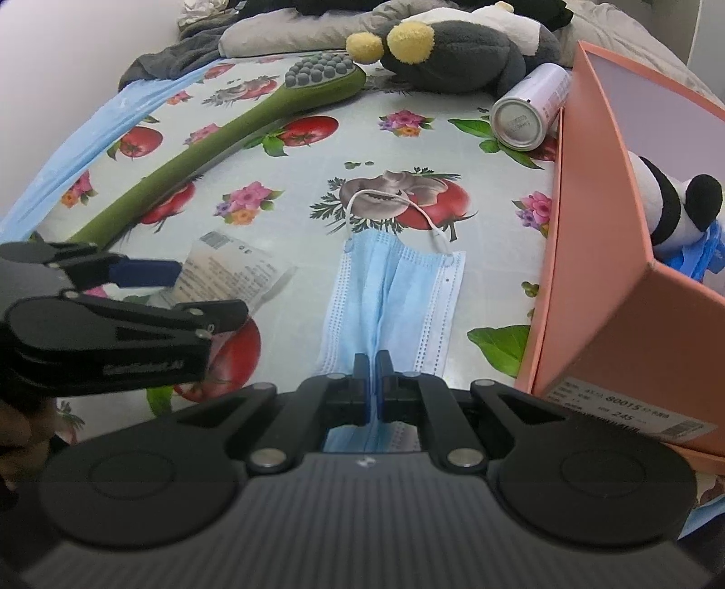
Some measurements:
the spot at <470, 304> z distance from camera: 19.6cm
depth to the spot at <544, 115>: 26.1cm
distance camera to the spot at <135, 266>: 17.7cm
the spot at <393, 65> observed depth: 36.3cm
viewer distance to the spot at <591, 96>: 14.9cm
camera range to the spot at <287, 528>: 4.2cm
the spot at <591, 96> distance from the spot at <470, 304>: 15.5cm
